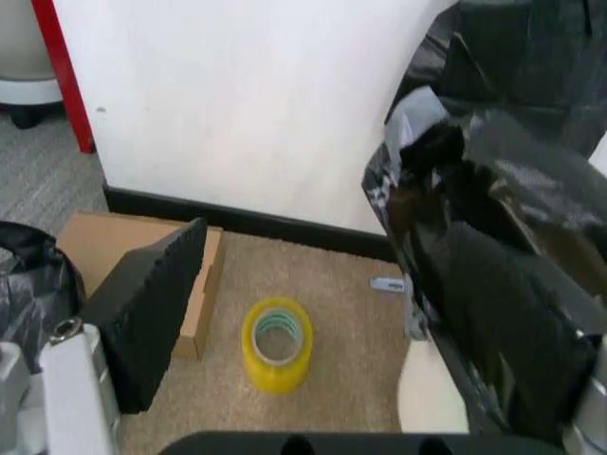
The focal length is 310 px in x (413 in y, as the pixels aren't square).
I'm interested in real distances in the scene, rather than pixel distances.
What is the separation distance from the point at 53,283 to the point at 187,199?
0.292 m

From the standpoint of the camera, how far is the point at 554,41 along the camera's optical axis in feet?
1.317

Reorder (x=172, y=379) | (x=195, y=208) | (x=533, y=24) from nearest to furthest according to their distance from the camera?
(x=533, y=24), (x=172, y=379), (x=195, y=208)

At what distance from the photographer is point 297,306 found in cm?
56.3

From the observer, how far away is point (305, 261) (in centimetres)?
68.8

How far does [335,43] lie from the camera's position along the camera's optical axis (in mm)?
488

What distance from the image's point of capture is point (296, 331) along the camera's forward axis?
55.3 cm

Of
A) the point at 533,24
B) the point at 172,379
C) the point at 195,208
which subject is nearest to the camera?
the point at 533,24

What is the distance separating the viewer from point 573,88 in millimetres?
437

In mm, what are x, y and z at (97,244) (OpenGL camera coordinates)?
(-386, -21, -575)

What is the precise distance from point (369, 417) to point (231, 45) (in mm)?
514

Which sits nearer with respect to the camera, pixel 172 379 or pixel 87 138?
pixel 172 379

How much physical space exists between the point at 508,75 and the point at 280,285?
46.8 cm

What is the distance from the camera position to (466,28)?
403 millimetres

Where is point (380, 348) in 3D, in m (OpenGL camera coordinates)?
(0.149, -0.170, -0.583)

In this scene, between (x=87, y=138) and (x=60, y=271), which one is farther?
(x=87, y=138)

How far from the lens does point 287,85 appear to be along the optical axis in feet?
1.741

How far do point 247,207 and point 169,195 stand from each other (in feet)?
0.572

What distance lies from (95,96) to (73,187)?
0.263 m

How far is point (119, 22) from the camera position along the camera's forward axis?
0.501m

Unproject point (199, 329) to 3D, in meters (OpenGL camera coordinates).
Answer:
(-0.173, -0.127, -0.519)

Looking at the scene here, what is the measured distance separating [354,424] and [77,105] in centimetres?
82.8
